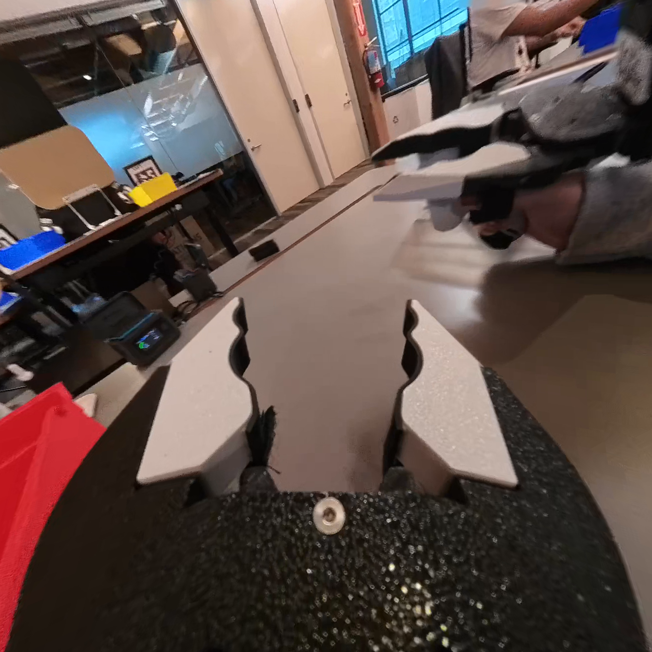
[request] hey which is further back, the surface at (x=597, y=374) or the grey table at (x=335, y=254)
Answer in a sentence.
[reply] In this photo, of the surface at (x=597, y=374) and the grey table at (x=335, y=254), the more distant one is the grey table at (x=335, y=254).
